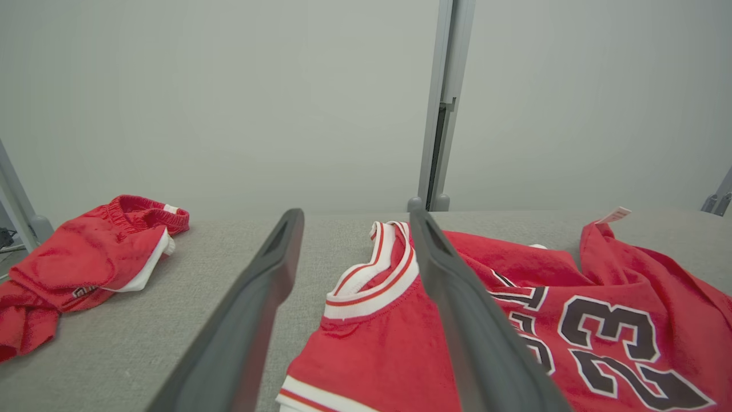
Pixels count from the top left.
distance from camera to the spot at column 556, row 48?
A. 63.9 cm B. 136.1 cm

A

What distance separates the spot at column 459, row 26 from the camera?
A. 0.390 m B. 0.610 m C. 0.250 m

B

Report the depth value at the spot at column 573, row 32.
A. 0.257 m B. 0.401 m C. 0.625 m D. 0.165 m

C

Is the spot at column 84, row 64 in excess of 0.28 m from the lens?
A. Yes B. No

A

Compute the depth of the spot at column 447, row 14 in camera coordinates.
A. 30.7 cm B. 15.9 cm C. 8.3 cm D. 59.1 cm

D

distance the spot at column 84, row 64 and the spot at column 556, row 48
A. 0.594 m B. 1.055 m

B

